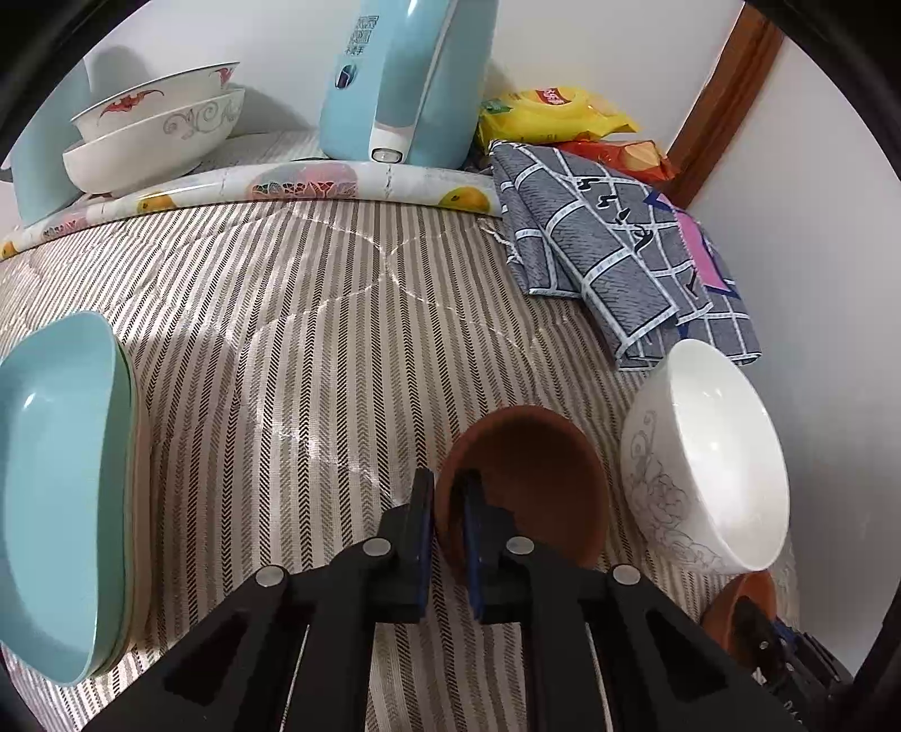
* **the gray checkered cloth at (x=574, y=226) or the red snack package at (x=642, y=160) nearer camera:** the gray checkered cloth
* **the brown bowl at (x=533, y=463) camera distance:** 13.4 cm
